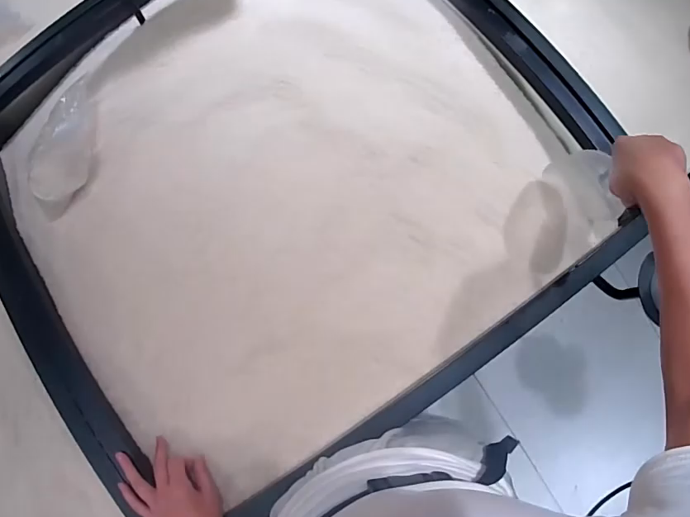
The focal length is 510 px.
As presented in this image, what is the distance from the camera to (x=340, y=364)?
66.0 centimetres

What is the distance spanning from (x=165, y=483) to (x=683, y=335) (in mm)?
578

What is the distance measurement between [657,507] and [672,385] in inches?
7.96

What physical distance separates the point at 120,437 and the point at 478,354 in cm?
46.9

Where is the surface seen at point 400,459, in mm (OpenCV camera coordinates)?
(55, 192, 462)

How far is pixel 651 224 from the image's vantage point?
1.273 feet

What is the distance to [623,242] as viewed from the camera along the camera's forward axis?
63.1cm

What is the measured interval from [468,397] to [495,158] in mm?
888

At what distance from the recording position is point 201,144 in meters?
0.721

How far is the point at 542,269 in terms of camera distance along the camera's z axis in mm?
708

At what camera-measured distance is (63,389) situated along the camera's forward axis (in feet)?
1.946

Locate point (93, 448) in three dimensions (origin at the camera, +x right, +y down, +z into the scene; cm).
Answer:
(-33.1, 23.6, 57.2)

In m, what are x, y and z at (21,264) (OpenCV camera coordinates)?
(-0.477, -0.011, 0.646)

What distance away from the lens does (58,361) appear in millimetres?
607

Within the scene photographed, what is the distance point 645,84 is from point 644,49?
91 millimetres

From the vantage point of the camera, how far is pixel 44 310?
62.7cm

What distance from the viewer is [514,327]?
61.4 cm
